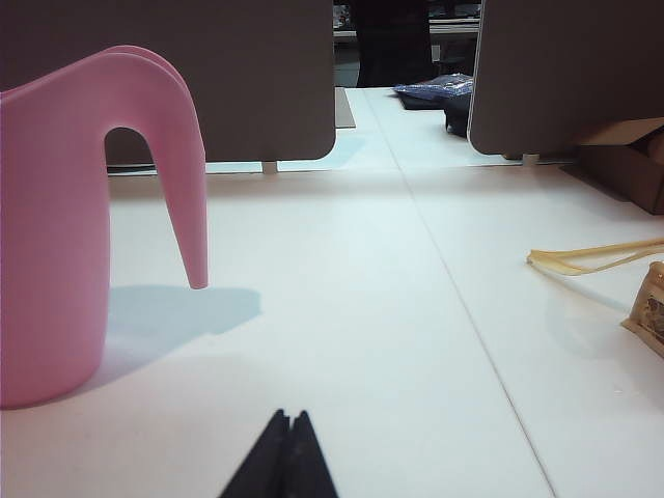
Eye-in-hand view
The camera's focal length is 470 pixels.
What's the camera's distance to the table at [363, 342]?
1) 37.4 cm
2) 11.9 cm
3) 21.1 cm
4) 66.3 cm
1)
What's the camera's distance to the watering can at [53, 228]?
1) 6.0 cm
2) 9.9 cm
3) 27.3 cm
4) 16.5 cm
3)
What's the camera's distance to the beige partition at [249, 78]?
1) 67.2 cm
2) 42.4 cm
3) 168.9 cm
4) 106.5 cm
1)
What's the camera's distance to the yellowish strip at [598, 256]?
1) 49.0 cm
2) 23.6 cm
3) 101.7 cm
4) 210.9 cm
1)
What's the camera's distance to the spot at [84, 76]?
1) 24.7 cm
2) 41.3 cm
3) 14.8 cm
1)
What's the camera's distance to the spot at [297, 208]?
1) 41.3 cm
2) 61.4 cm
2)
